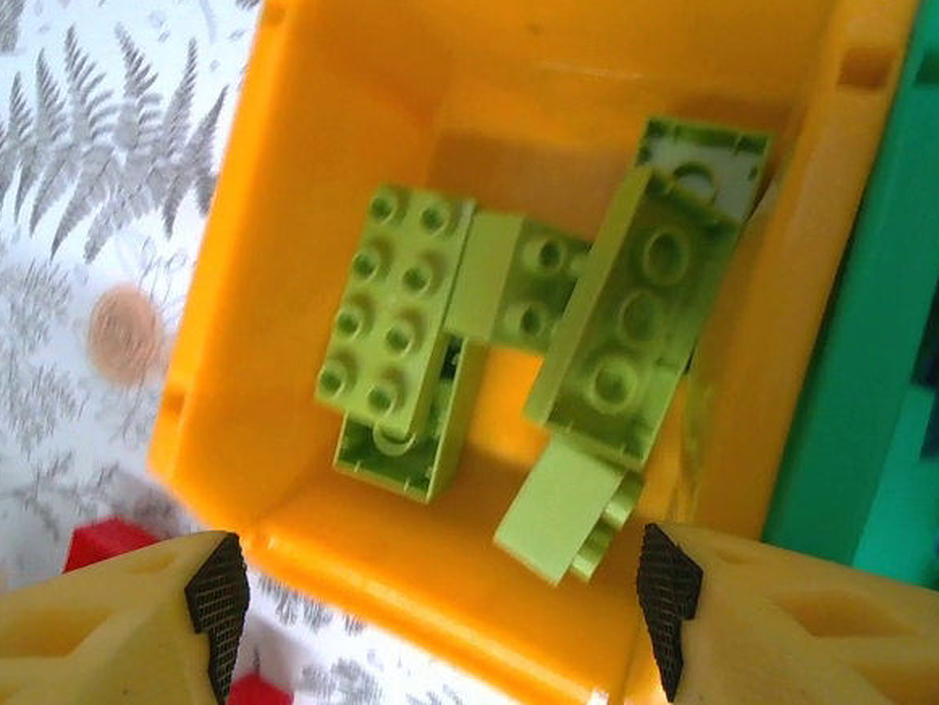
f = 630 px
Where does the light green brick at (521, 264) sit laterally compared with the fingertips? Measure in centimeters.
Close to 2.0 centimeters right.
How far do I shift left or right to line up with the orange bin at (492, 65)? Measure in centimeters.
From here, 1.7 centimeters right.
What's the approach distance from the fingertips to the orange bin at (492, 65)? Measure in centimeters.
Still 13.6 centimeters.
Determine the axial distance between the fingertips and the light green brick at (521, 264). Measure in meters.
Looks like 0.070 meters.
